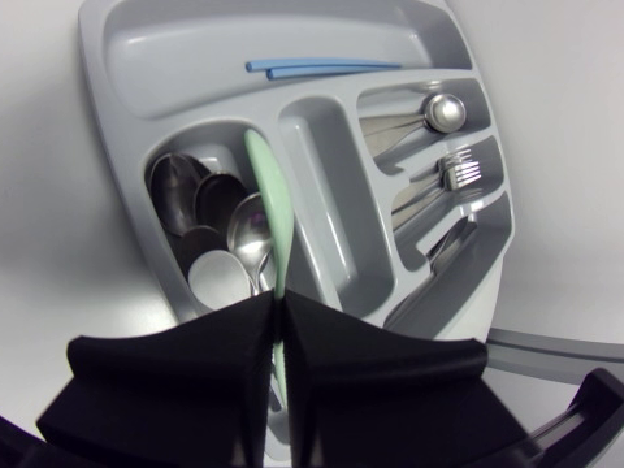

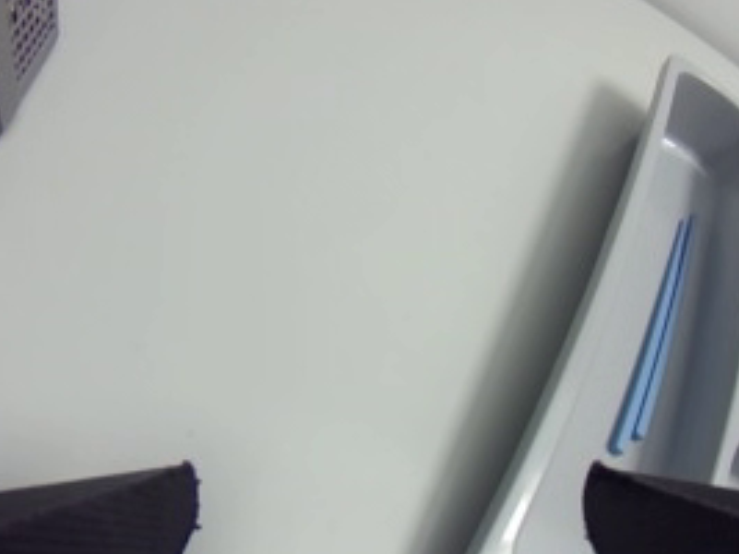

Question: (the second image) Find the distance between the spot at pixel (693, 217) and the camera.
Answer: 0.374 m from the camera.

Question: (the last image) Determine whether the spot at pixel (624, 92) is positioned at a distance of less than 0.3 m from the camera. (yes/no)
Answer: no

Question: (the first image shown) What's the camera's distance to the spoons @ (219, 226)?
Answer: That's 0.130 m.

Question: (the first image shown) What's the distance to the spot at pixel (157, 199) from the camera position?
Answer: Approximately 0.113 m.

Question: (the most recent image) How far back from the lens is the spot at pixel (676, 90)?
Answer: Around 0.373 m.

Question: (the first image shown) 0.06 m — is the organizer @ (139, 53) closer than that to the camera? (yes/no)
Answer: no

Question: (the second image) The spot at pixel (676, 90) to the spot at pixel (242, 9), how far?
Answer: I'd say 0.285 m.

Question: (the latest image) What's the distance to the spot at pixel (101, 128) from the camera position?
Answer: 0.288 m or so.

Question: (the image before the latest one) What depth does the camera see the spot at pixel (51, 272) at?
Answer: 0.102 m, roughly.

